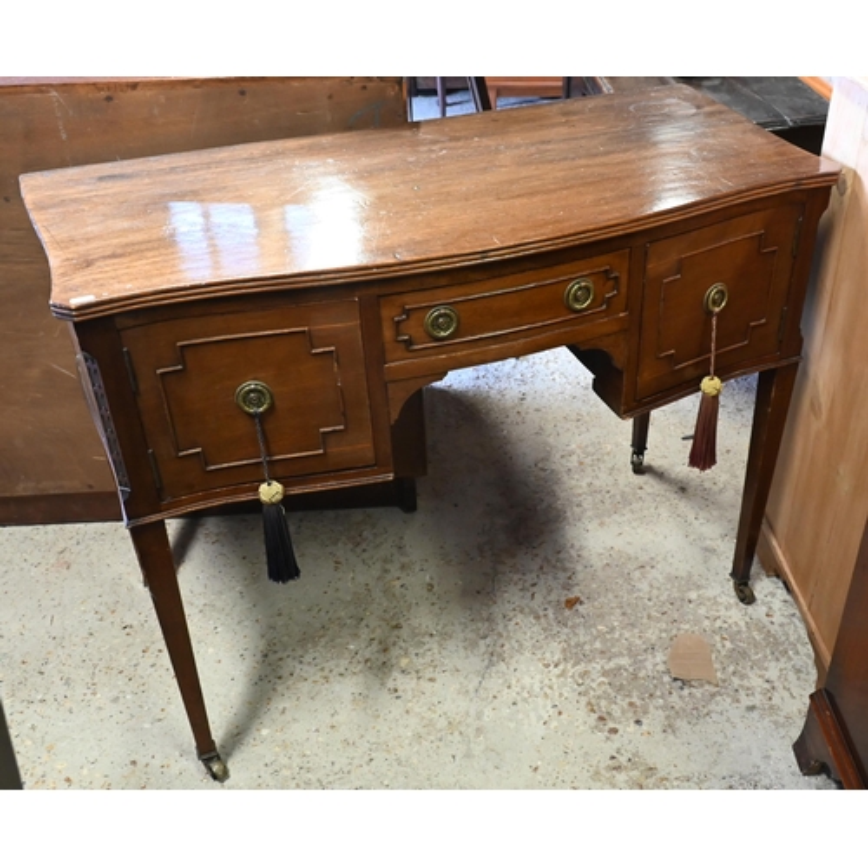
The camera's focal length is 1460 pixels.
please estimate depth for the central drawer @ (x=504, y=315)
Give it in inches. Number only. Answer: 83.4
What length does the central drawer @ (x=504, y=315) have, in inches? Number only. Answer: 14.2
